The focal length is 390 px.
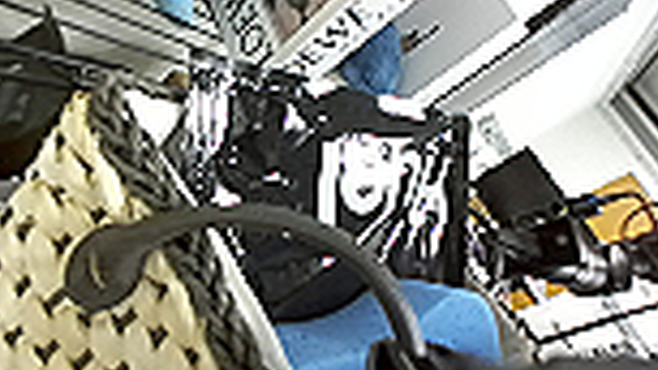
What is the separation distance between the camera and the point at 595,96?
317.9 cm

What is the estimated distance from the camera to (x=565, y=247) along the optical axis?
1.333 ft

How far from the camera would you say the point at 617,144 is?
342.1 cm

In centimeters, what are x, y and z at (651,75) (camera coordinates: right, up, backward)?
(267.4, 90.9, -317.6)

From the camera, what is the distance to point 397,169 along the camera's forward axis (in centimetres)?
33.2

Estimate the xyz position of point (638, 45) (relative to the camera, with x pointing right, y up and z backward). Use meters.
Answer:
(1.887, 0.852, -2.338)

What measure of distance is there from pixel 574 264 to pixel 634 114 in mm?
3947

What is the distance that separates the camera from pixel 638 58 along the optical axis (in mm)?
2481

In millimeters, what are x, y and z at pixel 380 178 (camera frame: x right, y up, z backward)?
(44, 5, -328)

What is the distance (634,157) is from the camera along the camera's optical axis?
11.060 ft

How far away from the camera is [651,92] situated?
10.907 ft

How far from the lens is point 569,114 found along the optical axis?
10.937 feet

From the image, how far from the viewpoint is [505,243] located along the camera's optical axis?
16.00 inches
